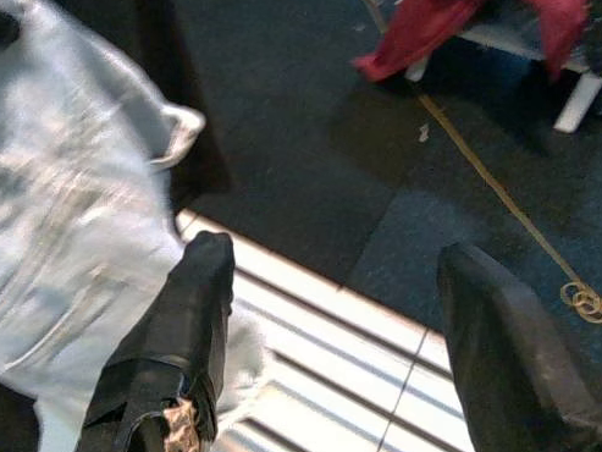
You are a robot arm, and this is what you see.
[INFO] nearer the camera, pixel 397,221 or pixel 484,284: pixel 484,284
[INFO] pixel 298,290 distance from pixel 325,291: 2.1 in
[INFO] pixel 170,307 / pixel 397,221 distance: 41.5 in
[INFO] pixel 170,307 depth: 3.0 in
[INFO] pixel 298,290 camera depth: 39.3 in
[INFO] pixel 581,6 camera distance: 39.1 in
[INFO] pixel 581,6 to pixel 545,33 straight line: 3.2 in
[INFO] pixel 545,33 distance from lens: 41.5 in
